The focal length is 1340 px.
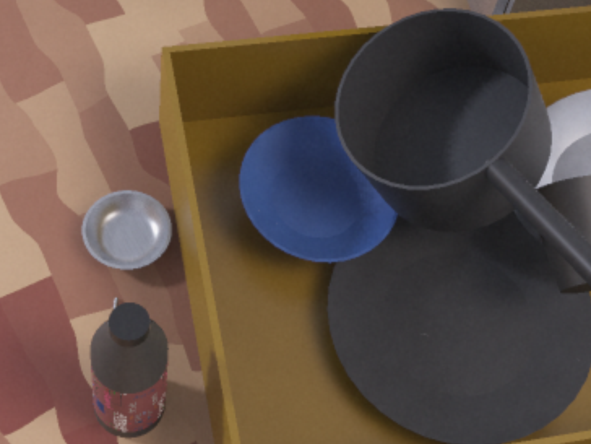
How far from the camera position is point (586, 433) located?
1.033 m

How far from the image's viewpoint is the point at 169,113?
3.800 feet

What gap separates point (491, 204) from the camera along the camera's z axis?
1117 mm

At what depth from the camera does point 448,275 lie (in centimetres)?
121.2

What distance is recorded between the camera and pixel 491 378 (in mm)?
1170

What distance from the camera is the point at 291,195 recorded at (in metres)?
1.205

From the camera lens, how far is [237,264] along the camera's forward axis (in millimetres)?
1200
